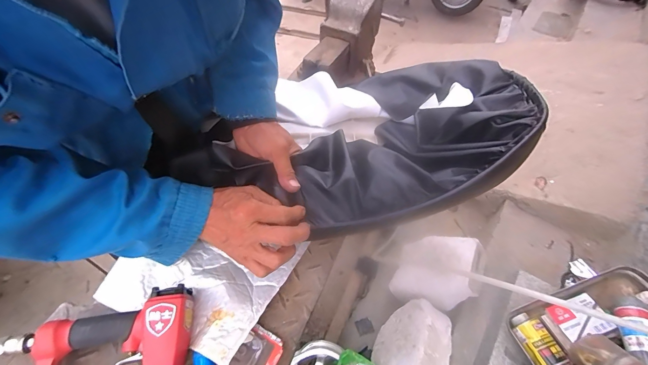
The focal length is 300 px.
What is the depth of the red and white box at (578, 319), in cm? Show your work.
Edge pixels: (545, 310), (617, 327)
Real size ~ 16.8 cm
Size in pixels = sqrt((617 - 545)**2 + (327 - 310)**2) = 74 px
Distance from the camera = focal length * real size / size in pixels = 300 * 16.8 / 74 = 68.1 cm
